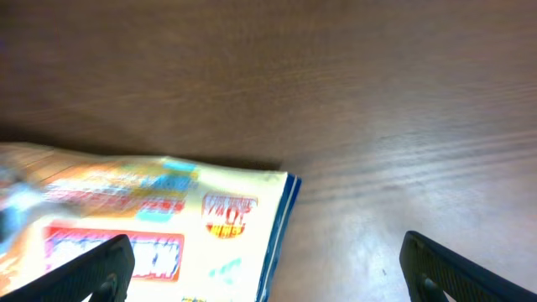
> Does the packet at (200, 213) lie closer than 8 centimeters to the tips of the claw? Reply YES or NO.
NO
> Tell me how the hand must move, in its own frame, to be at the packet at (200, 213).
left 4.8 centimeters; down 5.1 centimeters; forward 8.1 centimeters
